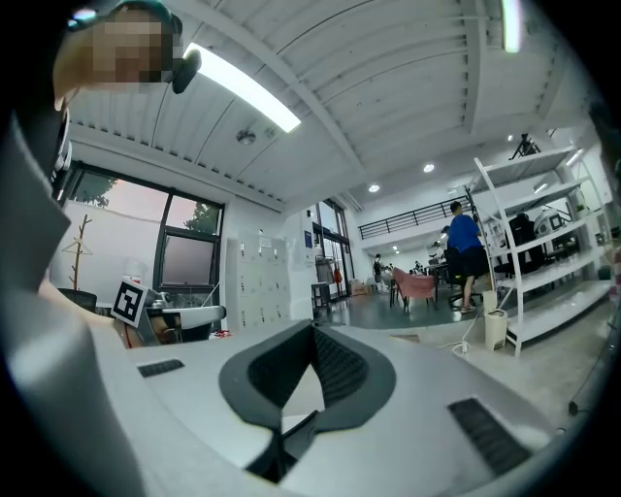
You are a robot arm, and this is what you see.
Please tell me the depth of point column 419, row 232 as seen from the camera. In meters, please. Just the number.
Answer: 4.66
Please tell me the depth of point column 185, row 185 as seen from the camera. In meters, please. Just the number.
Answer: 1.90
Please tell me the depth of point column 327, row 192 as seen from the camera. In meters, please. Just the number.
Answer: 2.70
